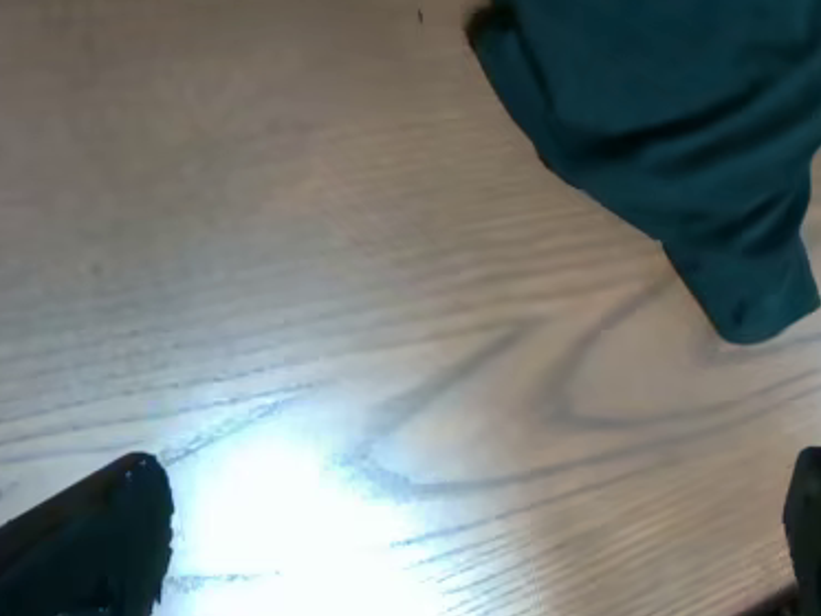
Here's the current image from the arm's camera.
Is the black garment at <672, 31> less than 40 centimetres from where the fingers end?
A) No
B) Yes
B
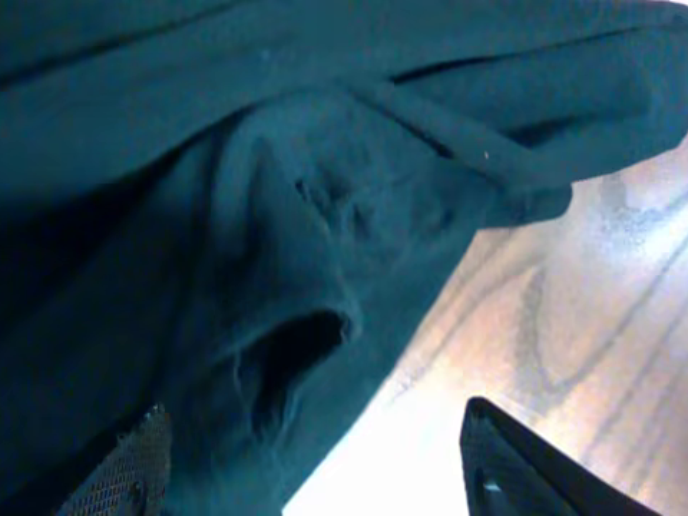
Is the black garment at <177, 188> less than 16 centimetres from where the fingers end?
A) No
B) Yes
B
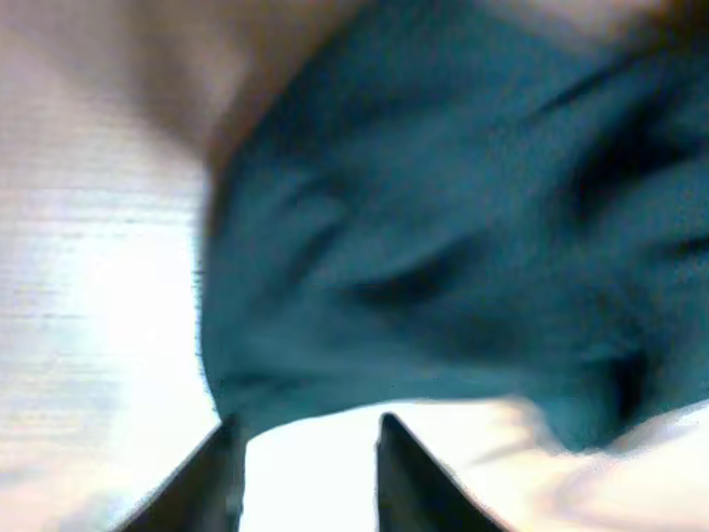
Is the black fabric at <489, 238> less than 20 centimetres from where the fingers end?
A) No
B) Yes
B
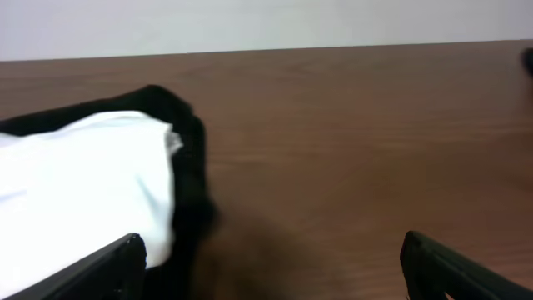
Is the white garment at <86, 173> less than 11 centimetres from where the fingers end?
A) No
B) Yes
A
